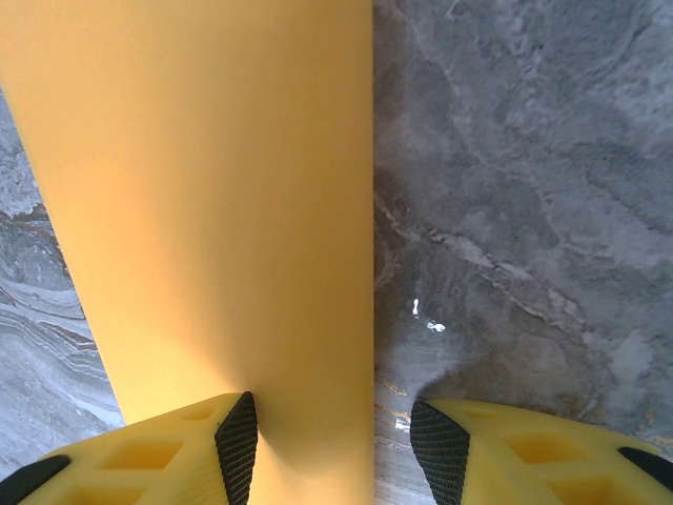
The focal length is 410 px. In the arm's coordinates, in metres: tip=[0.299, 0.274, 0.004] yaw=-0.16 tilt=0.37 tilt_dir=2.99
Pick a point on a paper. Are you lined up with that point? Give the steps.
Paper: at (210, 189)
Going straight down, the gripper lands at: (343, 405)
Error right in the image ≈ -0.026 m
Error up in the image ≈ 0.049 m
Image right, in the arm's axes = (cos(yaw), sin(yaw)) = (cos(-0.16), sin(-0.16)) = (0.987, -0.159)
Image up, in the arm's axes = (-sin(yaw), cos(yaw)) = (0.159, 0.987)
Move = error right * image right + error up * image up = -0.026 * (0.987, -0.159) + 0.049 * (0.159, 0.987) = (-0.018, 0.052) m
New position = tip + move = (0.299, 0.274) + (-0.018, 0.052) = (0.281, 0.326) m
Length of the move = sqrt((-0.018)^2 + 0.052^2) = 0.055 m
Lined up (within 0.02 m)? 0.055 >= 0.02, so no
